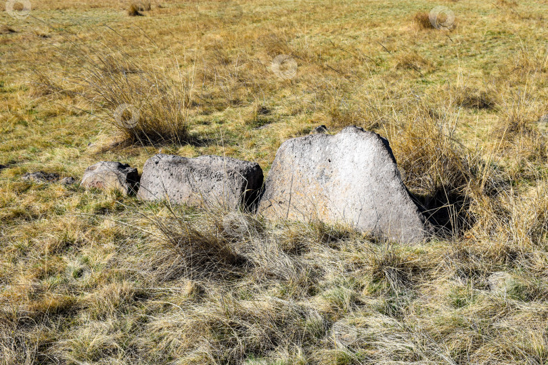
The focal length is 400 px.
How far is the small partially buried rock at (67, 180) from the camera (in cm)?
368.6
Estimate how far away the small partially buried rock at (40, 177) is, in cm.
378.5
